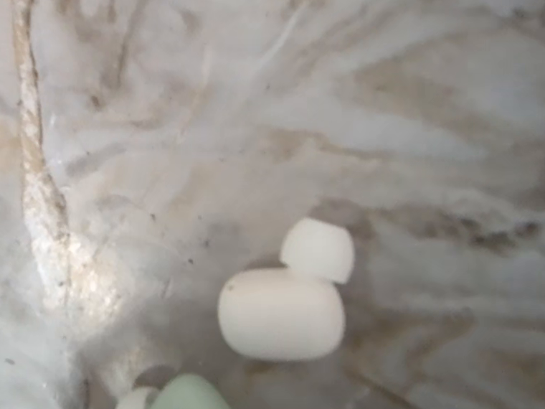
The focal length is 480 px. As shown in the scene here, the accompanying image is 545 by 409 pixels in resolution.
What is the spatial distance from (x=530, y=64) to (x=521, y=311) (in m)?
0.039

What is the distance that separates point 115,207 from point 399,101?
57mm

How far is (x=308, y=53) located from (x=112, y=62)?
39 millimetres

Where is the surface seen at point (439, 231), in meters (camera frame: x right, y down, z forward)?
(0.028, 0.004, 0.097)

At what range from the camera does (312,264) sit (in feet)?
0.290

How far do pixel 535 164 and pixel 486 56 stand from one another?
1.9cm

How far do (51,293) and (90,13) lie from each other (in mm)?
58

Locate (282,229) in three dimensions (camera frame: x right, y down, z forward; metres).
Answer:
(0.001, 0.004, 0.097)

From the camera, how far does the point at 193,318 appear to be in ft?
0.329

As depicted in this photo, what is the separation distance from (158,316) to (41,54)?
0.059m

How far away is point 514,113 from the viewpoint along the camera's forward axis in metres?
0.095

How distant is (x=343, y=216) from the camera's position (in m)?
0.097

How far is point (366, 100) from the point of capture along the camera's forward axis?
9.5 centimetres

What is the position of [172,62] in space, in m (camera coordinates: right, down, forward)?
(-0.020, -0.027, 0.094)

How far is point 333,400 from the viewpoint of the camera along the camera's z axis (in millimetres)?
102

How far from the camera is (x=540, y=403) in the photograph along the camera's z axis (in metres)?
0.101

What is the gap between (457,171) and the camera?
0.315 ft

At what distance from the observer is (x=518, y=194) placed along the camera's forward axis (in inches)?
3.79
